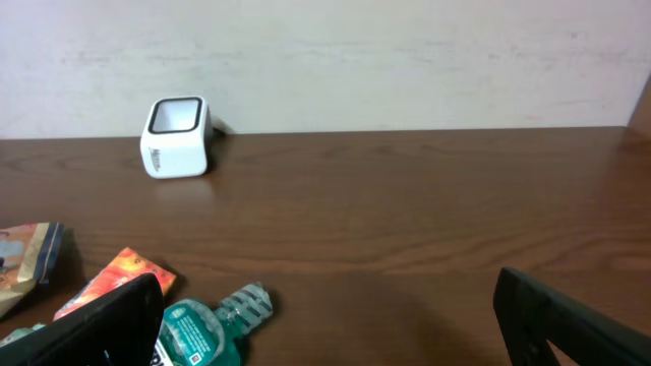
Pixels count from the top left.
the orange snack pack forward distance from tips along the gripper's axis: 146 millimeters
measured fingertip distance to the snack bag located at [31, 242]: 347 millimeters
gripper-frame vertical shift to the blue Listerine bottle: down: 114 millimeters
end effector to the blue Listerine bottle axial: 89 millimeters
